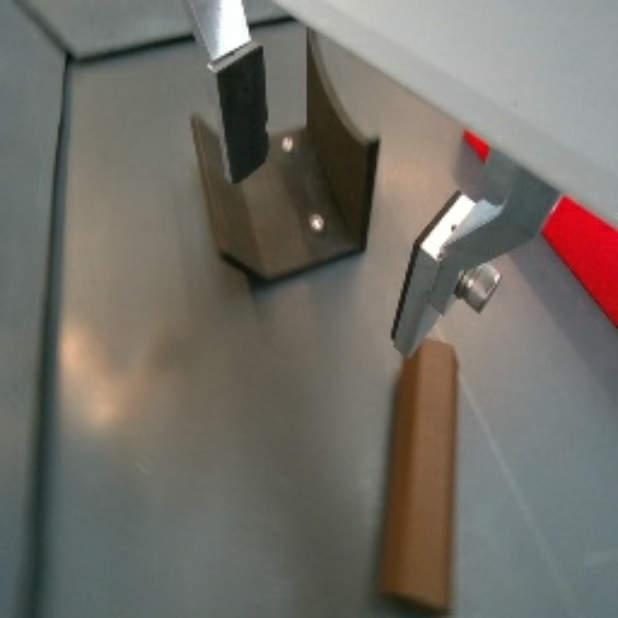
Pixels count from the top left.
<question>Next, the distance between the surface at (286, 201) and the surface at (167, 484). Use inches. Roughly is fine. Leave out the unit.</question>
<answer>7</answer>
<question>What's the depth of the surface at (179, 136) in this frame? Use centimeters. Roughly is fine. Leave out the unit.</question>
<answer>35</answer>
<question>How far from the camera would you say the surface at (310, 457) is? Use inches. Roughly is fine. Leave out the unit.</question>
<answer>8</answer>
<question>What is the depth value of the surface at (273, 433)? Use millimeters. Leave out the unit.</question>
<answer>220</answer>
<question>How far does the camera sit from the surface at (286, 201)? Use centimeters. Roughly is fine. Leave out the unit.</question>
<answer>30</answer>
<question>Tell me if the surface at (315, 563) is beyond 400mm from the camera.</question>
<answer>No</answer>
